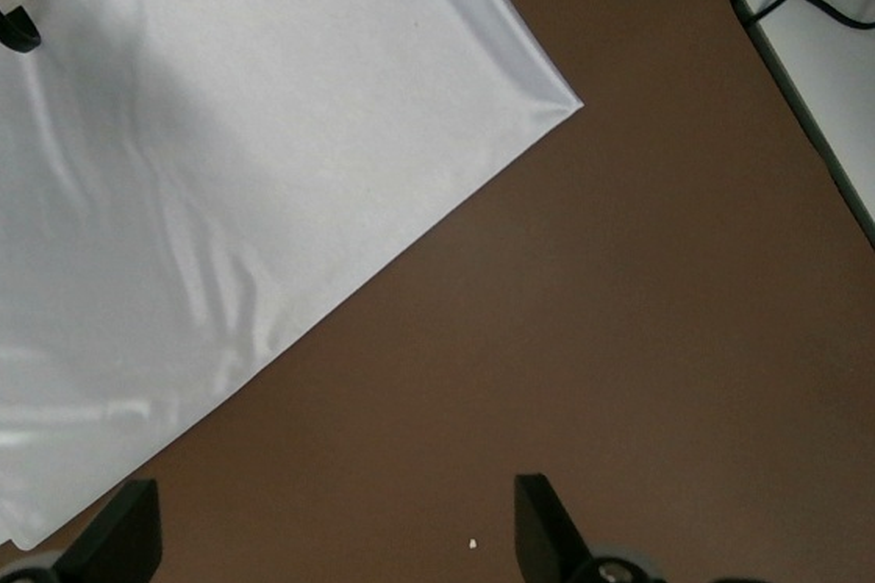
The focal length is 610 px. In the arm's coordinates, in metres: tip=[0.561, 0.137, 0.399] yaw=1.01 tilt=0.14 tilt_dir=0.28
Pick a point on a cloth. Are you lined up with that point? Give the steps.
Cloth: pixel (275, 78)
Going straight down, the gripper lands at: (316, 238)
Error right in the image ≈ -0.031 m
Error up in the image ≈ 0.142 m
Image right, in the arm's axes = (cos(yaw), sin(yaw)) = (cos(1.01), sin(1.01)) = (0.532, 0.847)
Image up, in the arm's axes = (-sin(yaw), cos(yaw)) = (-0.847, 0.532)
Move = error right · image right + error up · image up = -0.031 · (0.532, 0.847) + 0.142 · (-0.847, 0.532) = (-0.137, 0.049) m
Target = tip + move = (0.561, 0.137) + (-0.137, 0.049) = (0.424, 0.186) m
Length of the move = √((-0.137)² + 0.049²) = 0.145 m
Lined up (within 0.02 m)? 0.145 ≥ 0.02, so no
